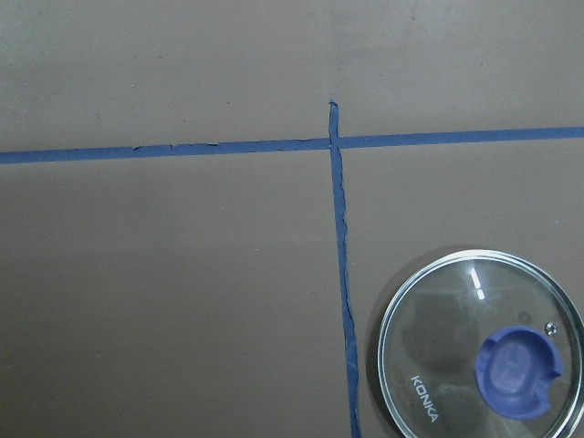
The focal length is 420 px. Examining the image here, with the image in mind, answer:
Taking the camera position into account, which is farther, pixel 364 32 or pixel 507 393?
pixel 364 32

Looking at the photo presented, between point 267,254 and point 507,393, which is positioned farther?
point 267,254

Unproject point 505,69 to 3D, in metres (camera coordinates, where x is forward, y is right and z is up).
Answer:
(0.376, 0.189, 0.135)

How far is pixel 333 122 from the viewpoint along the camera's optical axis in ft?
1.191

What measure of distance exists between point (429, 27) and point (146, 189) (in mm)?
284

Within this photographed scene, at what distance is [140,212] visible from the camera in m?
0.346

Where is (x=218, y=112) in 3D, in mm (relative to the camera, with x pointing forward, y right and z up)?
(359, -62, 92)

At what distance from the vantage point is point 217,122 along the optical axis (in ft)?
1.175

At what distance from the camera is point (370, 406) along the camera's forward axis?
335mm

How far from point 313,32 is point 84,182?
0.233 metres

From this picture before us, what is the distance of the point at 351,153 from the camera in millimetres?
360

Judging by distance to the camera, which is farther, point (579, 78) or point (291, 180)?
point (579, 78)

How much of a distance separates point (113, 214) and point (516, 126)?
0.351m

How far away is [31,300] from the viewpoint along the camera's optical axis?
0.334 metres

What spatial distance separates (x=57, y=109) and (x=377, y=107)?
269mm

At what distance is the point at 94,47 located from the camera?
0.361 meters

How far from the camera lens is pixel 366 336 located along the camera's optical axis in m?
0.342

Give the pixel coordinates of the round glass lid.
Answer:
(429, 365)
